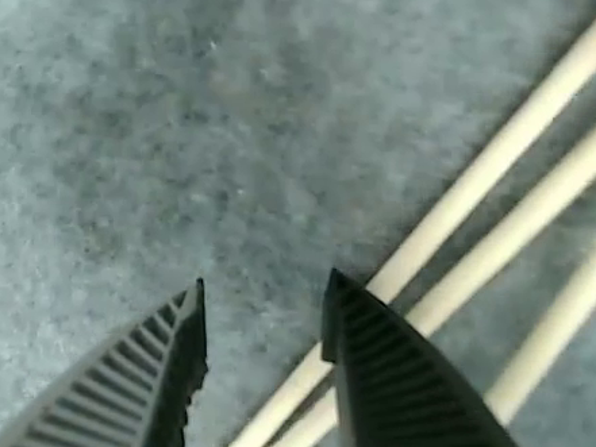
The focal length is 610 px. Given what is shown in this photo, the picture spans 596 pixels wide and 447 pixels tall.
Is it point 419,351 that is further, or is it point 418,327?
point 418,327

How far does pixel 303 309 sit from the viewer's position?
0.475ft

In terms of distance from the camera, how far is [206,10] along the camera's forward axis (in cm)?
13.6

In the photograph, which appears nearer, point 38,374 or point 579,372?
point 579,372

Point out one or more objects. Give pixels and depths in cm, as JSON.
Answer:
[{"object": "loose pale wooden chopsticks", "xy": [542, 116], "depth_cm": 12.1}]

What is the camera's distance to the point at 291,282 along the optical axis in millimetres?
144

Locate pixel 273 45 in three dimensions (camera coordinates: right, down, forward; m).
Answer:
(-0.005, -0.040, 0.134)

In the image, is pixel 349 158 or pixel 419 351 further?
pixel 349 158

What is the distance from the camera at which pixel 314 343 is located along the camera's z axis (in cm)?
14.6

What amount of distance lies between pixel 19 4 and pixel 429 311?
12.2cm

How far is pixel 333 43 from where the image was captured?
131mm

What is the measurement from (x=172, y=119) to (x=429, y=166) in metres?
0.060

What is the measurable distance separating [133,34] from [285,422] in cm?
10.0

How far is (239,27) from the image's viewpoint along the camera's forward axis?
135 mm

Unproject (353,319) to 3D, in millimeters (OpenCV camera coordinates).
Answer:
(10, 18, 114)

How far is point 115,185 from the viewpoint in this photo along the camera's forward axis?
0.150m

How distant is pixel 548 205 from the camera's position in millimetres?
125
